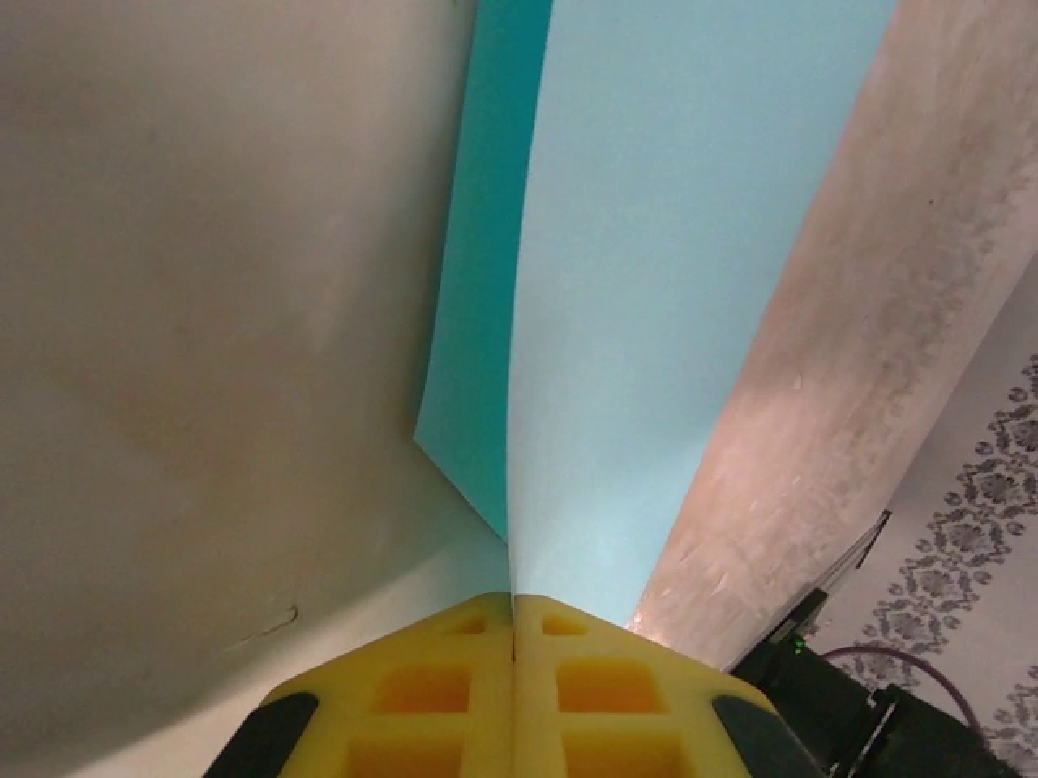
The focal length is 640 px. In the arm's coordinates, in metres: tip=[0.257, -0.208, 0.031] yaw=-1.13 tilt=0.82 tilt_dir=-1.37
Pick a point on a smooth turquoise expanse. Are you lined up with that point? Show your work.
Smooth turquoise expanse: at (459, 433)
Where the gripper would land if lowered vertically: (433, 558)
Gap right in the image ≈ 0.005 m
Gap up in the image ≈ 0.025 m
Image right, in the arm's axes = (cos(yaw), sin(yaw)) = (cos(-1.13), sin(-1.13)) = (0.427, -0.904)
Image up, in the arm's axes = (-sin(yaw), cos(yaw)) = (0.904, 0.427)
Move = gap right × image right + gap up × image up = 0.005 × (0.427, -0.904) + 0.025 × (0.904, 0.427) = (0.025, 0.006) m
Target = tip + move = (0.257, -0.208) + (0.025, 0.006) = (0.282, -0.202) m
Distance to move = √(0.025² + 0.006²) = 0.026 m
Lined up (within 0.02 m)? 0.026 ≥ 0.02, so no
